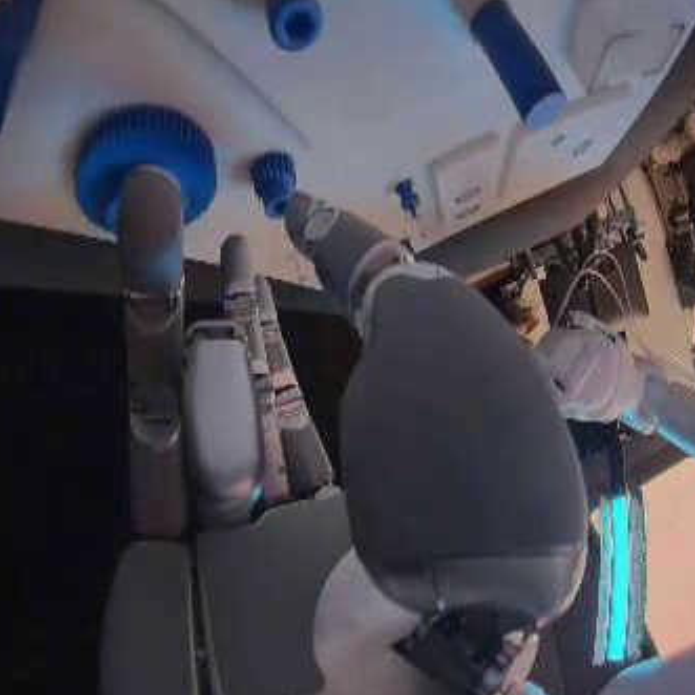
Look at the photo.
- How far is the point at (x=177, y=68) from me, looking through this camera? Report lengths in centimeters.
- It's roughly 6 cm from the lens.
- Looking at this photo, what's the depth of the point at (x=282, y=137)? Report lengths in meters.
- That's 0.11 m.
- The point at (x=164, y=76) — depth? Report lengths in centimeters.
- Close to 6 cm.
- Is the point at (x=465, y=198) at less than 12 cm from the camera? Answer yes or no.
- no
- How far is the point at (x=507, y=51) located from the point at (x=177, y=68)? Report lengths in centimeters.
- Approximately 11 cm.
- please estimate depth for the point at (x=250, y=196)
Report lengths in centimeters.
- 14 cm or so.
